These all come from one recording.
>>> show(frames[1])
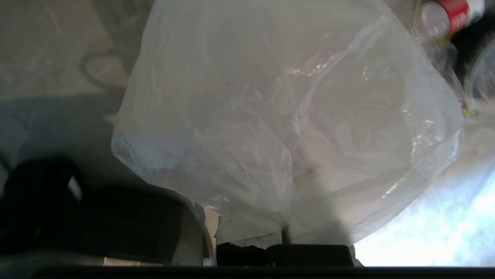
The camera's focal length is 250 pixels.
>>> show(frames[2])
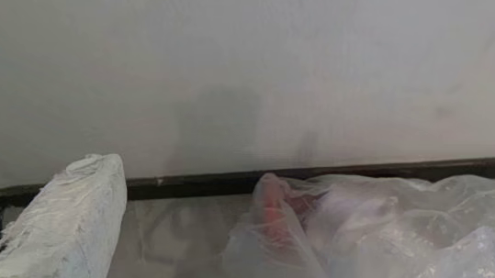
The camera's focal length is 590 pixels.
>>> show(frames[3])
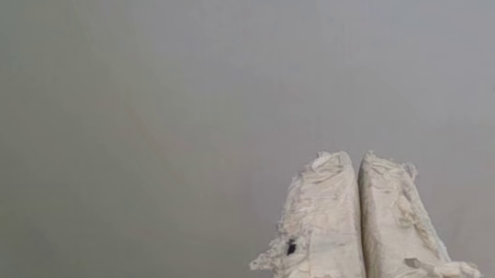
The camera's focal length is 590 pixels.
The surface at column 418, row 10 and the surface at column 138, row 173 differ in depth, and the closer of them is the surface at column 418, row 10.
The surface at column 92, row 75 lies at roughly 0.540 metres from the camera.
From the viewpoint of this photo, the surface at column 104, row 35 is 0.516 metres away.
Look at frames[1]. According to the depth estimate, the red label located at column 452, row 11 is 0.404 metres from the camera.
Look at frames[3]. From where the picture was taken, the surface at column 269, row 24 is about 0.498 metres away.
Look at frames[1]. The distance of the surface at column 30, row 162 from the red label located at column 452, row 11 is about 0.809 metres.
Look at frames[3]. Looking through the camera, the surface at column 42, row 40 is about 0.523 metres away.
